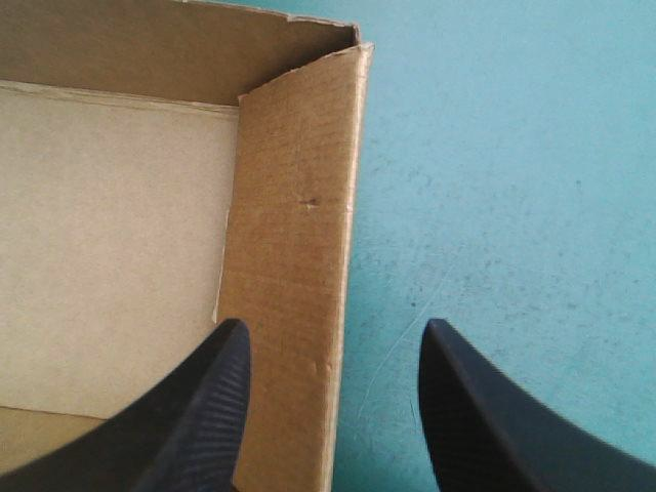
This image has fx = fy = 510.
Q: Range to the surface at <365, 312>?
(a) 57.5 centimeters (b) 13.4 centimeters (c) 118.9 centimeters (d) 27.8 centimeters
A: d
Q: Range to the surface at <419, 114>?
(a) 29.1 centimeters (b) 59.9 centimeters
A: a
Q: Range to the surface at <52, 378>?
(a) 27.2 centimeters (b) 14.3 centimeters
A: a
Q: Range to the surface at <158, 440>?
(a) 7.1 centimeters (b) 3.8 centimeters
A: a
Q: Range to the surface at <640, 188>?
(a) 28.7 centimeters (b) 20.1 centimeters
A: a
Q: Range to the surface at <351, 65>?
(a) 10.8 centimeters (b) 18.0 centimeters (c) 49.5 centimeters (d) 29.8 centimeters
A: b
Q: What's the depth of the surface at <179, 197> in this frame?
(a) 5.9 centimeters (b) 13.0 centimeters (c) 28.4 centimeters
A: c
